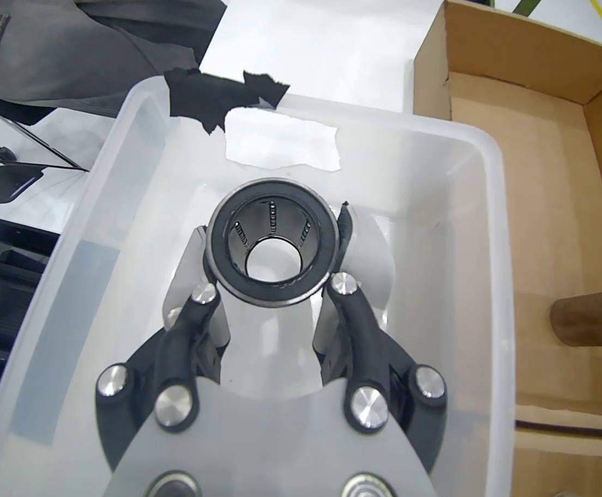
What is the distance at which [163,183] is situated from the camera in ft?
0.69

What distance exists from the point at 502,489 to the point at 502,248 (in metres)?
0.09

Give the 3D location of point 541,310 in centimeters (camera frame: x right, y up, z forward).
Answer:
(19.2, -5.0, 21.0)

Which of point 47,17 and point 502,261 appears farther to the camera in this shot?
point 47,17

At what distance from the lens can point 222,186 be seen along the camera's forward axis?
21.8 centimetres

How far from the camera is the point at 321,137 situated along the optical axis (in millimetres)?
149

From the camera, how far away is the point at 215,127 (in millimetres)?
149

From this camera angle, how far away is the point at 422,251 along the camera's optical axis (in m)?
0.18

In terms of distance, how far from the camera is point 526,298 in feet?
0.69

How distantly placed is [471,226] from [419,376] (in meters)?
0.09

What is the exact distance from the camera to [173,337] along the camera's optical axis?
7.4cm

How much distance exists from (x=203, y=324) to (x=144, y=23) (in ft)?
1.55

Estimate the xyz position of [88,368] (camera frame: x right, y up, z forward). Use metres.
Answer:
(-0.149, -0.085, 0.174)

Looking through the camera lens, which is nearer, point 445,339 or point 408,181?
point 445,339

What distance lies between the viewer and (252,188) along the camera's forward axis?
0.359 ft

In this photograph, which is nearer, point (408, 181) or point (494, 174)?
point (494, 174)

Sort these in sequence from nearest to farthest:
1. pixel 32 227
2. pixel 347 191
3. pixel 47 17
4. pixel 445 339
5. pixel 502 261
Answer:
pixel 502 261
pixel 445 339
pixel 347 191
pixel 47 17
pixel 32 227

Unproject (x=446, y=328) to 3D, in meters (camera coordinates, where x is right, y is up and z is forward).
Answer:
(0.075, -0.041, 0.140)

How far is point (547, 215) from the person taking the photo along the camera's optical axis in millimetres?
232

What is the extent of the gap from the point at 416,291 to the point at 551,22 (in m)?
2.20

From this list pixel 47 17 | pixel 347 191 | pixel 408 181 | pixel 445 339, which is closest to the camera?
pixel 445 339

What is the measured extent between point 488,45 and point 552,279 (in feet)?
0.75

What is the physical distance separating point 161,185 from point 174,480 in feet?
0.69
